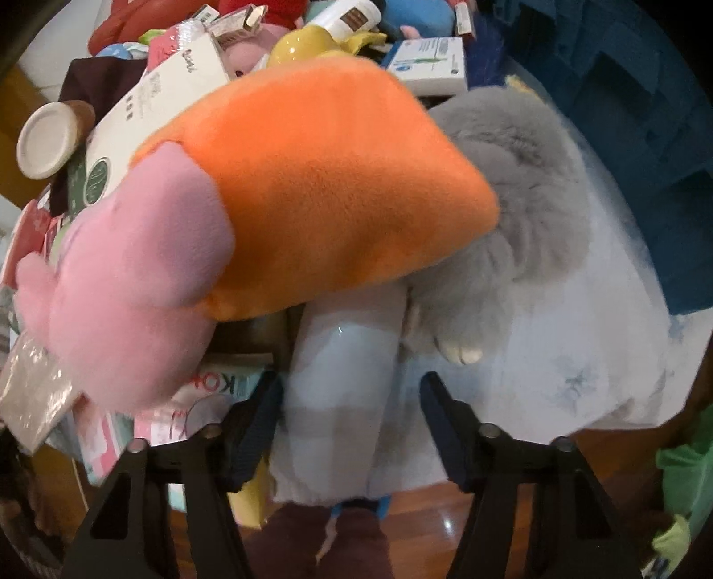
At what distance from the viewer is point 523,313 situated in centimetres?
12.5

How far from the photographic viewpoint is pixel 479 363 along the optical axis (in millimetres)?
123

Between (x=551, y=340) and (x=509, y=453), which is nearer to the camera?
(x=509, y=453)

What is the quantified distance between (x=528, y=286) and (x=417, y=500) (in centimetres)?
12.9

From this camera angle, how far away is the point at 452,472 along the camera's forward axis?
6.8 centimetres

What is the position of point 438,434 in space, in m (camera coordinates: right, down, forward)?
(0.030, 0.047, 0.086)

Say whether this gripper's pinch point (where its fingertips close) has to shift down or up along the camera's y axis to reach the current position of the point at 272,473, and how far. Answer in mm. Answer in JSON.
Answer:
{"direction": "down", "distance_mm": 35}

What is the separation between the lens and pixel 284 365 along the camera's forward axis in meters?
0.112

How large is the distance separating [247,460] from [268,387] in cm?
3.1

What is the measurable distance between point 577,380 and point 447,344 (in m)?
0.087

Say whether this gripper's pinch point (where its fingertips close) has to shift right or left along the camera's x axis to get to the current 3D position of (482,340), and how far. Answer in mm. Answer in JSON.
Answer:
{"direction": "right", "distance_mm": 62}

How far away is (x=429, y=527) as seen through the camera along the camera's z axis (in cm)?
11.0

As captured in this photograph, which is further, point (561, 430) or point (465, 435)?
point (561, 430)

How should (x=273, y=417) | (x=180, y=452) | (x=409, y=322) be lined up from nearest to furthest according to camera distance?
(x=180, y=452), (x=273, y=417), (x=409, y=322)

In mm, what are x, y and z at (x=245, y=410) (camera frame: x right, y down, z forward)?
(-35, 35, 80)

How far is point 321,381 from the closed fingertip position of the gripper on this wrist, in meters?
0.033

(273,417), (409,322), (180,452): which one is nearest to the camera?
(180,452)

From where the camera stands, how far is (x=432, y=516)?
11.2 cm

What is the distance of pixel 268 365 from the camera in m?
0.109

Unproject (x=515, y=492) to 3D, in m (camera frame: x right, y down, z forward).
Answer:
(0.039, 0.046, 0.046)

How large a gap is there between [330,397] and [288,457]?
3.1 centimetres

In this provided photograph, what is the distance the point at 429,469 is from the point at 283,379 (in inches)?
3.38

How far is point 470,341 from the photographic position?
12.3 cm

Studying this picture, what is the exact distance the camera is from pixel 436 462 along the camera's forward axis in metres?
0.117

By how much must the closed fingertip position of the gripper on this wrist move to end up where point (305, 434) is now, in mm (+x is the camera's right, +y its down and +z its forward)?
(-19, 14, -34)

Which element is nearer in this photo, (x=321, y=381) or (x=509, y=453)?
(x=509, y=453)

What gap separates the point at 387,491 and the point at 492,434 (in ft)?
0.261
